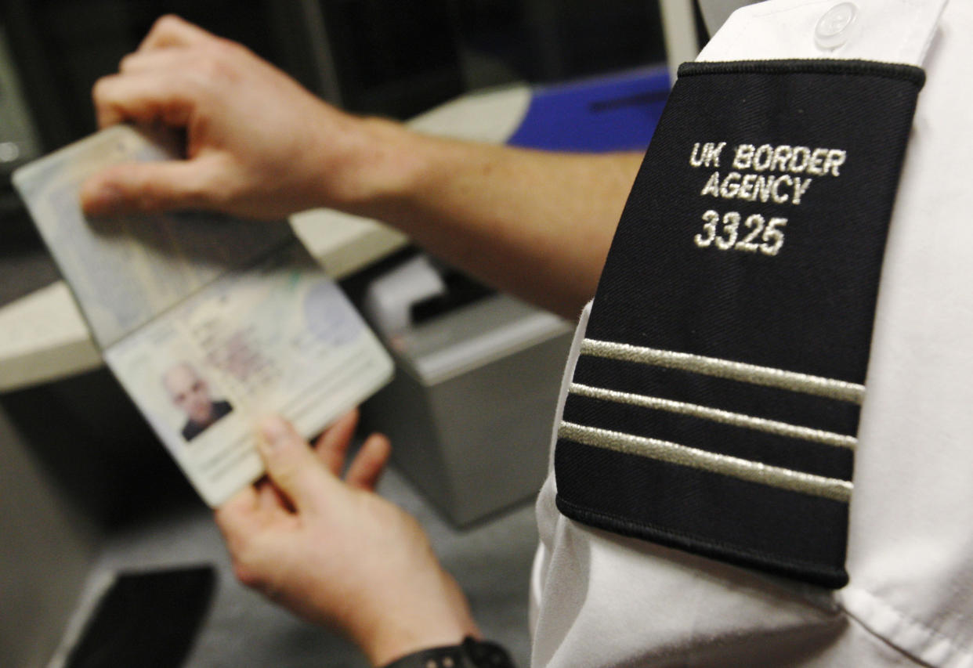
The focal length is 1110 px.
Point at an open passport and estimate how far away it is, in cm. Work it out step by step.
Position in the image: (204, 315)
Edges: (37, 160), (323, 426)
Size in the image = √((323 - 37)² + (426 - 160)²) = 391 px
Physical size ≈ 15.0 cm
Distance from the camera = focal length · physical size / size in the image = 1110 · 15.0 / 391 = 42.6 cm
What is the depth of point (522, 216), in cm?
43.3
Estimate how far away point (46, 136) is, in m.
0.580
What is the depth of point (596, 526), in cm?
25.5
